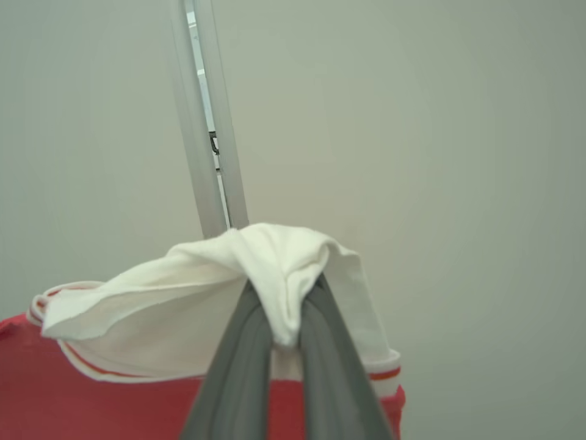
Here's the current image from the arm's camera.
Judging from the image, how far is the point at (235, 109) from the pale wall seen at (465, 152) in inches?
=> 12
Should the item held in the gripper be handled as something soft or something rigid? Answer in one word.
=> Soft
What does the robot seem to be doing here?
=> It seems to be holding up a piece of fabric by pinching it in its gripper.
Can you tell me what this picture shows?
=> A dark gripper pinches a bunched white part of a red and white fabric item, in front of pale panels with a narrow gap between metal-looking edges.
